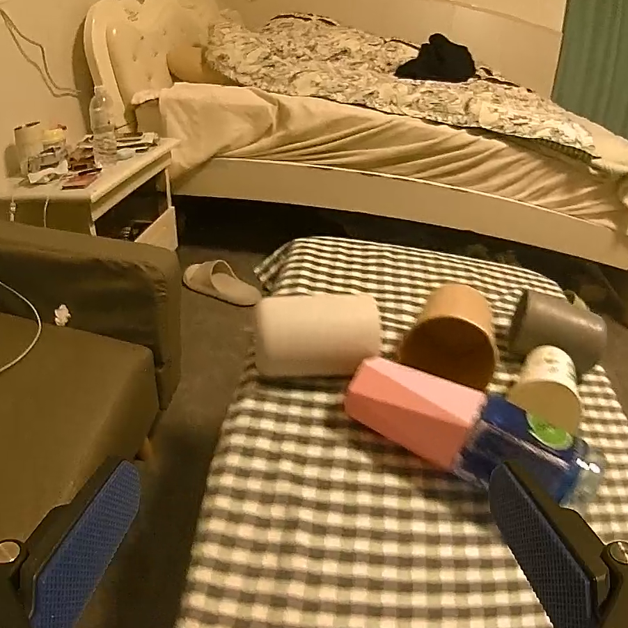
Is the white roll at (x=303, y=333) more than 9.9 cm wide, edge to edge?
Nope.

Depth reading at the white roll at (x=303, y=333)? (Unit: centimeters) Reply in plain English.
The picture puts the white roll at (x=303, y=333) at a depth of 33.9 cm.

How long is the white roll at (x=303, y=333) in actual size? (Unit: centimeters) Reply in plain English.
The span of the white roll at (x=303, y=333) along its longest direction is 10.0 cm.

